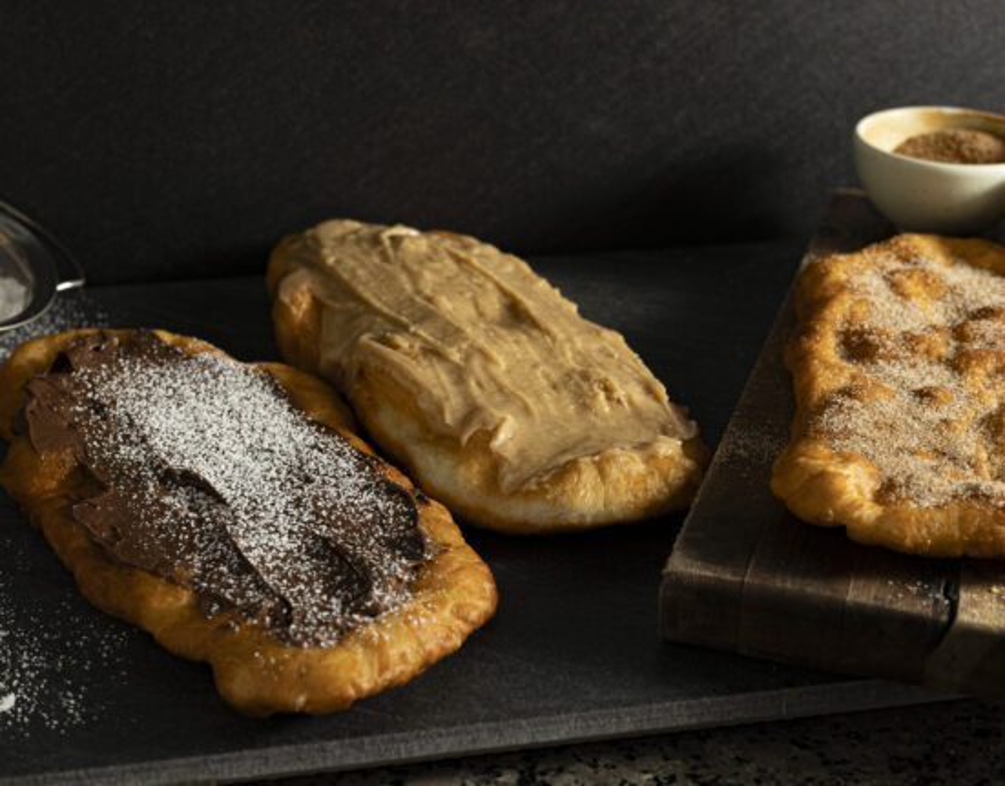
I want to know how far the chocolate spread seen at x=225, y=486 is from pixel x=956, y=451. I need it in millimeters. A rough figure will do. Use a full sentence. The segment joining the chocolate spread seen at x=225, y=486 and pixel x=956, y=451 has a length of 249 mm.
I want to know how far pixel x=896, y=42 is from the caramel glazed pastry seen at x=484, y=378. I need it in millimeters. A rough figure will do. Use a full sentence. The segment joining pixel x=896, y=42 and the caramel glazed pastry seen at x=484, y=378 has a length of 308 mm.
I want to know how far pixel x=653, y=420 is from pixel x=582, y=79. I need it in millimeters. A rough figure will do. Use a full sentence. The segment joining pixel x=653, y=420 and pixel x=582, y=79 has a length of 232 mm.
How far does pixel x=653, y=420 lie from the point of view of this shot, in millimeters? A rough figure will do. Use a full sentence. Pixel x=653, y=420 appears at a camera distance of 713 mm.
